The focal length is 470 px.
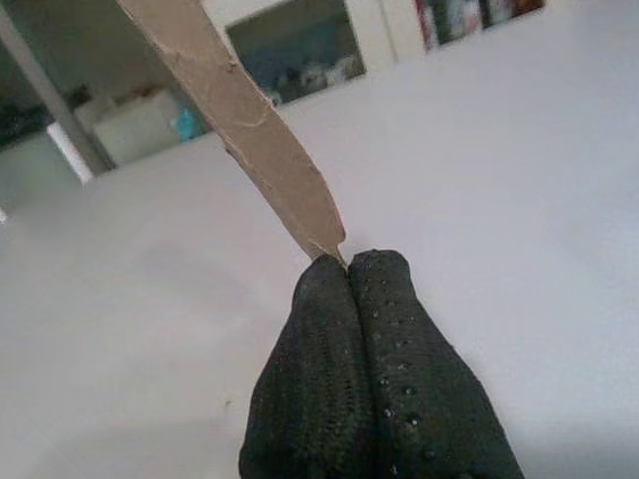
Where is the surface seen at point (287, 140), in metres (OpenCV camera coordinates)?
(-0.007, -0.022, 0.105)

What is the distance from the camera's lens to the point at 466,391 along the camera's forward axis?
6.2 centimetres

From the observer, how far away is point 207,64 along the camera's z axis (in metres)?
0.099

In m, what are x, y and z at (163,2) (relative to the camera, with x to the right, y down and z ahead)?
(-0.032, -0.049, 0.095)

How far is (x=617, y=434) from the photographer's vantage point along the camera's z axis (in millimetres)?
129

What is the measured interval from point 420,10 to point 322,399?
97.5 centimetres

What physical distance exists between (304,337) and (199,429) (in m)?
0.143

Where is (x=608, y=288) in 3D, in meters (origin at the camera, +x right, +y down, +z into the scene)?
(0.107, 0.018, 0.173)

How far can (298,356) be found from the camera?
2.65 inches

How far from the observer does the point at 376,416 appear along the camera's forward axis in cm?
6.0

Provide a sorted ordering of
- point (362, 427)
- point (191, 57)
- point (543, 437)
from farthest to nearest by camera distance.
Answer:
point (543, 437)
point (191, 57)
point (362, 427)

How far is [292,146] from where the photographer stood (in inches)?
4.16

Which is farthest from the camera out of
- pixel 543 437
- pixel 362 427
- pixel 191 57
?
pixel 543 437

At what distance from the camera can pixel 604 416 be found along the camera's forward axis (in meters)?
0.134

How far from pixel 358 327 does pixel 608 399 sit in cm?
10.8

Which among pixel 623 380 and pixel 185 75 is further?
pixel 623 380

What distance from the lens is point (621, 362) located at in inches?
5.74

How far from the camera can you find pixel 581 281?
0.590ft

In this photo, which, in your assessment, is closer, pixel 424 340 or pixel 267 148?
pixel 424 340

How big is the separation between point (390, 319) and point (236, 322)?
0.183 metres

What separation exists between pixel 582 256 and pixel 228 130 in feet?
0.519

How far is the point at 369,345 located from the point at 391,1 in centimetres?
92.6

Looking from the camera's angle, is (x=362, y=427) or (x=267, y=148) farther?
(x=267, y=148)
